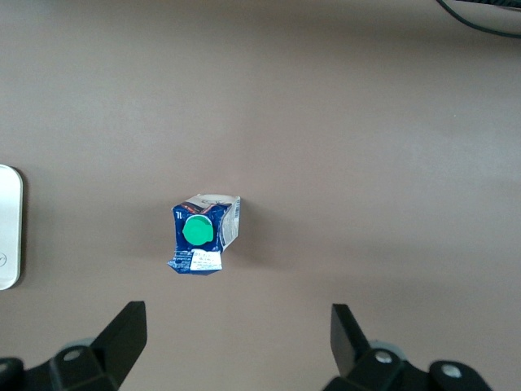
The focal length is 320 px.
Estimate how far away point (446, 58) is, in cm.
52.1
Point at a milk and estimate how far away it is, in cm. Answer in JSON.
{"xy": [200, 235], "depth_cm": 34.6}
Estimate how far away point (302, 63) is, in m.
0.523
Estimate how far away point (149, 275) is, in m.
0.555
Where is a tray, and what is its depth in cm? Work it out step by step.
Location: (6, 228)
Endpoints: (11, 167), (11, 287)
Apparent size = 287 - 167 = 120 px
Actual size ≈ 20.9 cm
Distance from the camera = focal length × actual size / apparent size = 320 × 20.9 / 120 = 55.7 cm
